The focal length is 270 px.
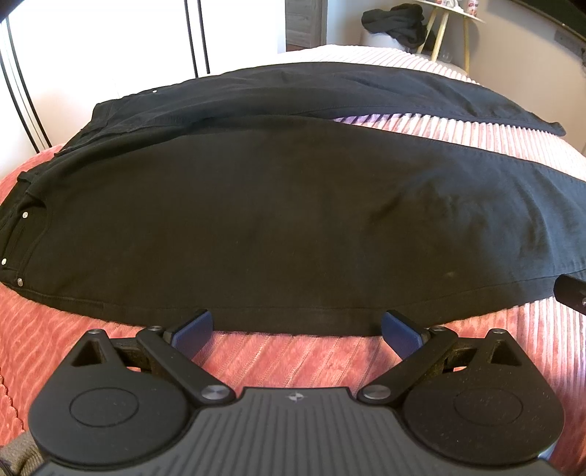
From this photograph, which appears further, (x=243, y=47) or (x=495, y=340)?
(x=243, y=47)

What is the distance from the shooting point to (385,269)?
0.180 metres

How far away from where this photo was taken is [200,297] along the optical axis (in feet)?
0.547

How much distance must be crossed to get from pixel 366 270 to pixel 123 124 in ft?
1.078

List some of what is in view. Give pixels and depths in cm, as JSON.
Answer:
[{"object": "pink ribbed bedspread", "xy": [293, 355], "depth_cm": 15.1}]

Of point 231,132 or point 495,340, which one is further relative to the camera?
point 231,132

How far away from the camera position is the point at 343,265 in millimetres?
181

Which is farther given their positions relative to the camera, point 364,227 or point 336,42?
point 336,42

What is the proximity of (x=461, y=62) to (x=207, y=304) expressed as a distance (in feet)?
6.861

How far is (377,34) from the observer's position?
138.2cm

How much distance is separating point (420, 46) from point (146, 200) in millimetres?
1991

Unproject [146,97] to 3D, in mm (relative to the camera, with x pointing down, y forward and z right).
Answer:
(-249, 347, -251)

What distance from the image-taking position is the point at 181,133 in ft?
0.877

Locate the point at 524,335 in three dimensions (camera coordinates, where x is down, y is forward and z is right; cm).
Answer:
(6.3, 14.9, 16.6)

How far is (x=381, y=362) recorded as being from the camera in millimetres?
148

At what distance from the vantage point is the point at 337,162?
0.795 feet

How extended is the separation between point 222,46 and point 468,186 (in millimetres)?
1374

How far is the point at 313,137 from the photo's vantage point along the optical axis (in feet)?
0.867
